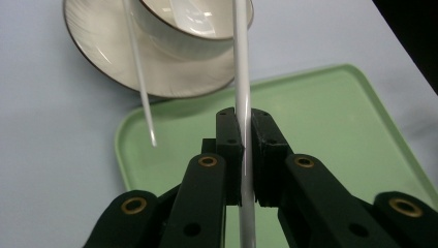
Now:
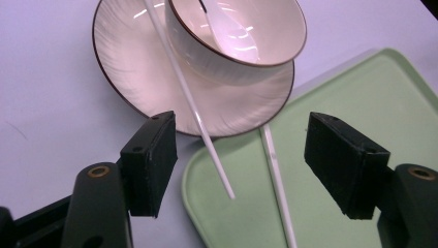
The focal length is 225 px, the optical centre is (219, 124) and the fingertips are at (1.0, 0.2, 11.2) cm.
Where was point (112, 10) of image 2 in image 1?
out of view
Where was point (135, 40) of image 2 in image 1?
[106, 10]
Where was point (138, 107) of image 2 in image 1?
[94, 62]
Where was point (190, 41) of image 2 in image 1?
[147, 14]
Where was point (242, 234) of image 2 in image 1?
[166, 189]
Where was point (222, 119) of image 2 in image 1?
[170, 87]
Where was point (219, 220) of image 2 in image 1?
[147, 172]
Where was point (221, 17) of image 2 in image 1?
[183, 1]
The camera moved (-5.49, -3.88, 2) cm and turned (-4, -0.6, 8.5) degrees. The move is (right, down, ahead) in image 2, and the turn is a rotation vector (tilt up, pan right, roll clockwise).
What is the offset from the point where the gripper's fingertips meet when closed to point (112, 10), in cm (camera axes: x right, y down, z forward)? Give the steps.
Same point in image 1: out of view, so can't triangulate
Depth: about 18.8 cm
Right of the camera = (x - centre x) * depth / focal length = (112 - 219) * 18.8 / 225 = -8.9 cm
Down from the camera = (y - centre y) * depth / focal length = (10 - 124) * 18.8 / 225 = -9.5 cm
From the fingertips = (right, down, depth) - fingertips = (-8.9, -9.5, 18.8) - (1.0, 0.2, 11.2) = (-9.9, -9.7, 7.6) cm
If I closed now, would that point be between the fingertips? no
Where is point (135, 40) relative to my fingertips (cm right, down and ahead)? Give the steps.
Same point in image 1: (106, 10)
Lens distortion: small
Corrected for the turn = (106, 10) rotated by (4, 0.6, -8.5) degrees = (88, 9)
Shift in x = 88 - 135 = -47 px
Pixels from centre = 88 - 219 = -131 px
Depth = (focal length * move right - pixels from centre * move ahead) / shift = (225 * (-5.49) - (-131) * 2) / (-47) = (-1235.25 - (-262)) / (-47) = -973.25 / (-47) = 20.7 cm
Right of the camera = (x - centre x) * depth / focal length = (135 - 219) * 20.7 / 225 = -7.7 cm
Down from the camera = (y - centre y) * depth / focal length = (40 - 124) * 20.7 / 225 = -7.7 cm
From the fingertips = (right, down, depth) - fingertips = (-7.7, -7.7, 20.7) - (1.0, 0.2, 11.2) = (-8.7, -7.9, 9.5) cm
If I closed now, would that point be between the fingertips? no
